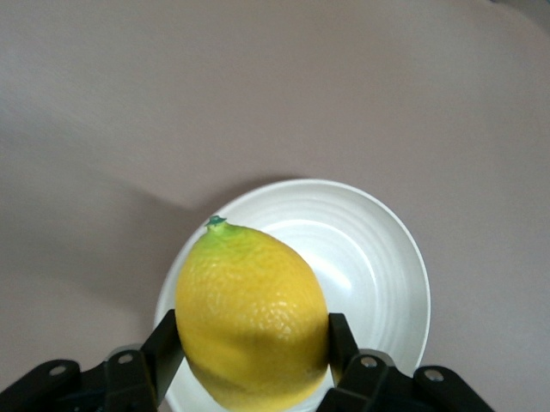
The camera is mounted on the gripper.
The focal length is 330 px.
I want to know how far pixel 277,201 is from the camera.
25.1 cm
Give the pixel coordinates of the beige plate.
388,258
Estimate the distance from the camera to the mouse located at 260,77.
mouse not visible
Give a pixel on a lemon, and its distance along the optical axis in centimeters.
254,317, 11.9 cm
